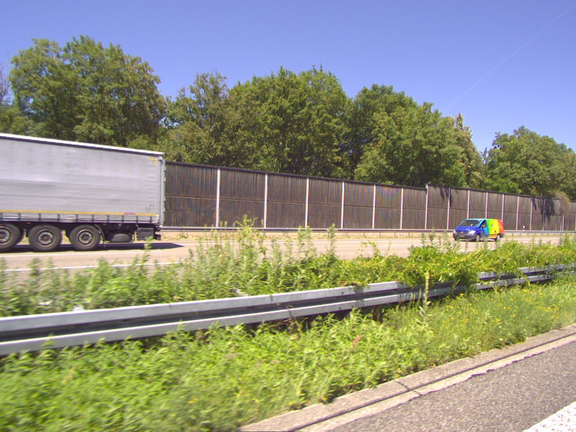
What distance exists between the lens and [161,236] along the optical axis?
14973 millimetres

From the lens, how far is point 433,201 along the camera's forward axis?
131 feet

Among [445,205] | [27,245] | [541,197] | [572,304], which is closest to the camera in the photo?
[572,304]

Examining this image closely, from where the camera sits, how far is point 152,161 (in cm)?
1462

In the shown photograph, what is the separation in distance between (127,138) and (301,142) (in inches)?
1165

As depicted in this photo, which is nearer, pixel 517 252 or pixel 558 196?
pixel 517 252

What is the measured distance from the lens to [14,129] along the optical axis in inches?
1449

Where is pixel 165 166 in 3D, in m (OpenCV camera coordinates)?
(-5.26, -2.05, 14.93)

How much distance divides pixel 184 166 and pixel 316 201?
55.5ft

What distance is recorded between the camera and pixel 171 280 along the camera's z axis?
3.68 m

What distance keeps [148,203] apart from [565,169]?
7568 cm

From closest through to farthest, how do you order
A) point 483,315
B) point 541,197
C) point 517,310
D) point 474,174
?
point 483,315 → point 517,310 → point 541,197 → point 474,174

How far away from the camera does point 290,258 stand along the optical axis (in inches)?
178

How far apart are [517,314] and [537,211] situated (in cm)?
5958

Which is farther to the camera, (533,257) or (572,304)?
(533,257)

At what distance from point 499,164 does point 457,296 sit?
52537 millimetres

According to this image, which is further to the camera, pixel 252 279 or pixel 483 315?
pixel 483 315

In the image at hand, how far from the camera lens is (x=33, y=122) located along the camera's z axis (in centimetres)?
3721

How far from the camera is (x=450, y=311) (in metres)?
5.07

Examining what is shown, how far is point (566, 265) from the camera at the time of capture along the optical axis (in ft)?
27.6

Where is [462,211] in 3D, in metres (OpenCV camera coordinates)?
(20.63, -0.54, 43.21)

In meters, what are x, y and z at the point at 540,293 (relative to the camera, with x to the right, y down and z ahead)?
(4.26, 1.25, 6.24)

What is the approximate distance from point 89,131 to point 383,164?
32947 mm
